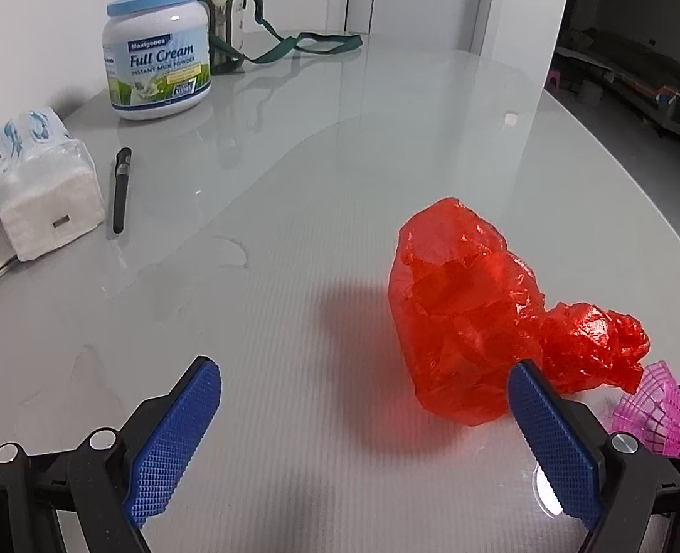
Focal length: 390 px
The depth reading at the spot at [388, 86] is 0.533m.
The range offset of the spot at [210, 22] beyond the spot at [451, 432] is 0.299m.
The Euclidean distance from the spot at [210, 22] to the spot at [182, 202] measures 0.382m.
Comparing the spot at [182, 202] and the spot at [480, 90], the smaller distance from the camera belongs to the spot at [182, 202].
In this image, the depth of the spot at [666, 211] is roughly 1.795m.
